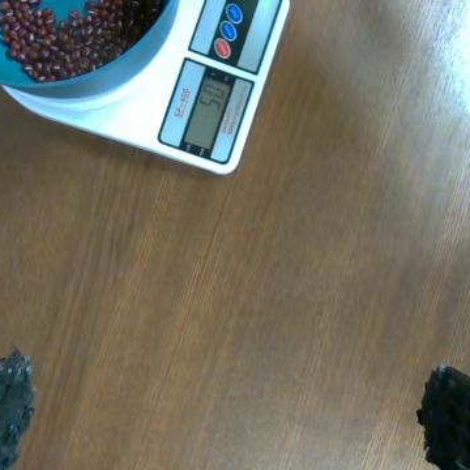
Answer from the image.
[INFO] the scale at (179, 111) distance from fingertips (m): 0.260
